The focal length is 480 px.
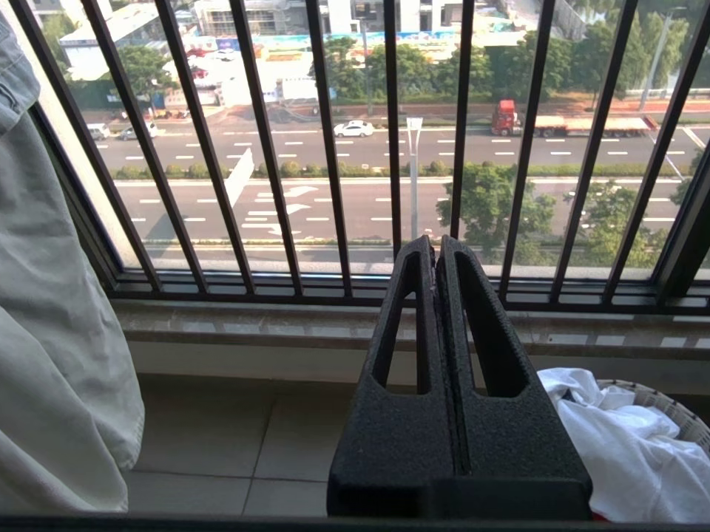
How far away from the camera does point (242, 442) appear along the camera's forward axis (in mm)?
1341

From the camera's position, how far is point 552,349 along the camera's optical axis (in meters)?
1.16

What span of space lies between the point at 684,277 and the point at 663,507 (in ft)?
1.97

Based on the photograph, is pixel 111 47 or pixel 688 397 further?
pixel 688 397

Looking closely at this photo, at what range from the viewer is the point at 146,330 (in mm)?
1304

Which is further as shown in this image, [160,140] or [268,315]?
[268,315]

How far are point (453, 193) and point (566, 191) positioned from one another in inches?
9.65

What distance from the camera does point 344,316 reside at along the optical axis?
1276mm

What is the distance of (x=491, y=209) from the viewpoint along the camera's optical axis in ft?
3.50

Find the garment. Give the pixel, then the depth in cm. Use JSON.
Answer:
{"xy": [629, 451], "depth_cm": 79.1}

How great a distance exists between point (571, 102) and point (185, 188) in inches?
33.24

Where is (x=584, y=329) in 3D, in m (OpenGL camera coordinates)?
(0.575, -0.158, -1.172)

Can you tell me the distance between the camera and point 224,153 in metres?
1.05

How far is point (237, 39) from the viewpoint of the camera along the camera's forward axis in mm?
866

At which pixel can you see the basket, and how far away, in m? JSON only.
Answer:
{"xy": [702, 437], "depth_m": 0.881}

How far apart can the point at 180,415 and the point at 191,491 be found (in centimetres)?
23.1

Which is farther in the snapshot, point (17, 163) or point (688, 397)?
point (688, 397)

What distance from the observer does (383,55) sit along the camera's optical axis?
0.86 metres

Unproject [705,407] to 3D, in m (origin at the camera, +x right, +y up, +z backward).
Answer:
(0.963, -0.390, -1.252)
